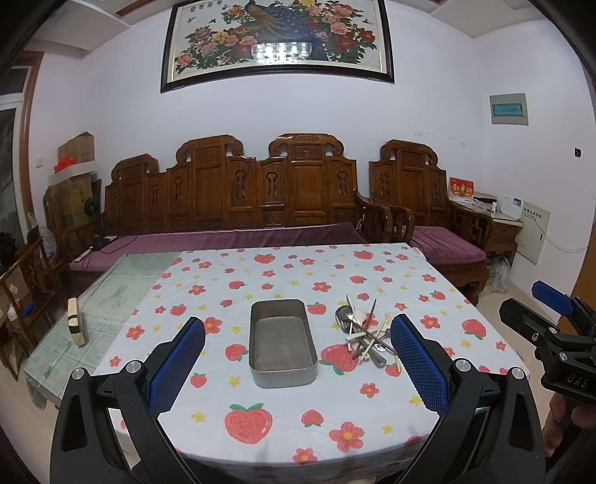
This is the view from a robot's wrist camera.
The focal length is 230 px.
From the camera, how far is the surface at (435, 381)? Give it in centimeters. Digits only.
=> 6.4
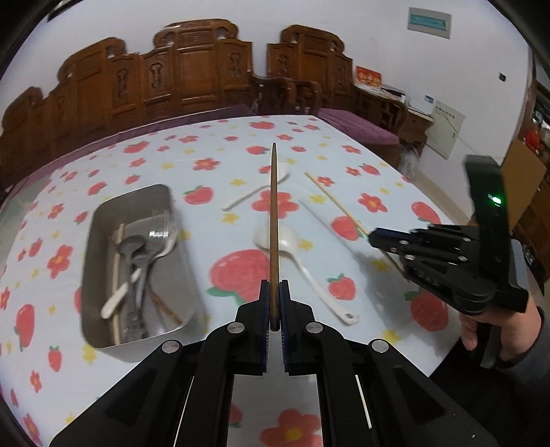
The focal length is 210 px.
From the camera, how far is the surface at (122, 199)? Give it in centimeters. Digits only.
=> 24.0
